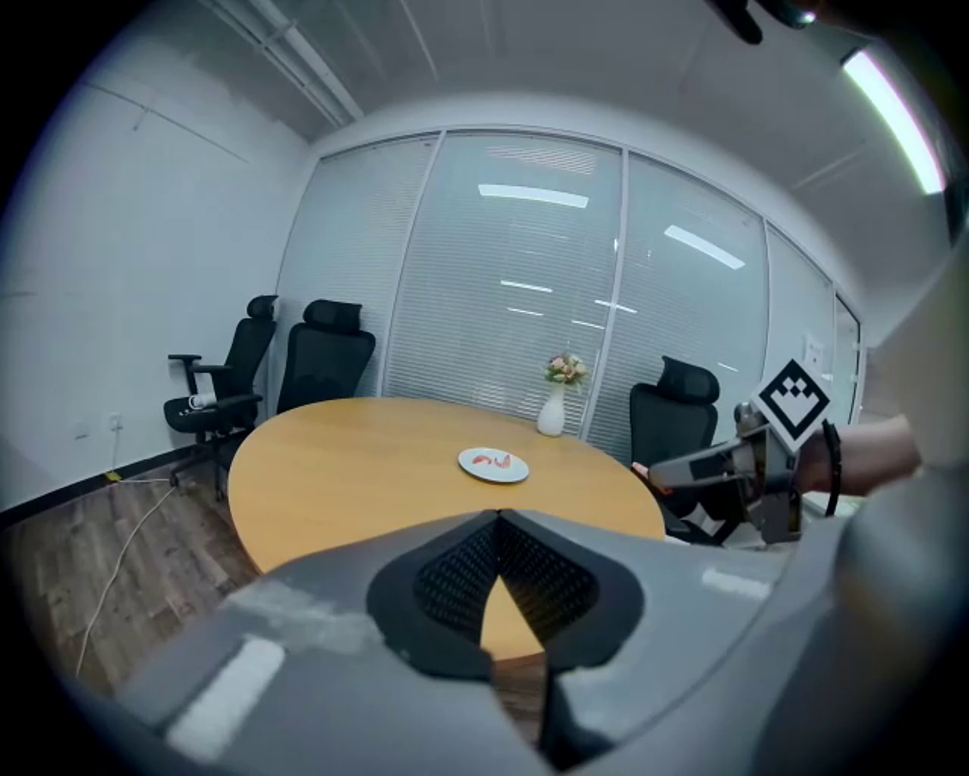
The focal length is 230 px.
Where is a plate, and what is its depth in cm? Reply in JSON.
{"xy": [489, 464], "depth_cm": 47.4}
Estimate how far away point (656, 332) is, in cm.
93.7
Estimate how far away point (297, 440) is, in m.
0.383
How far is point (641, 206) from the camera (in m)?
0.860
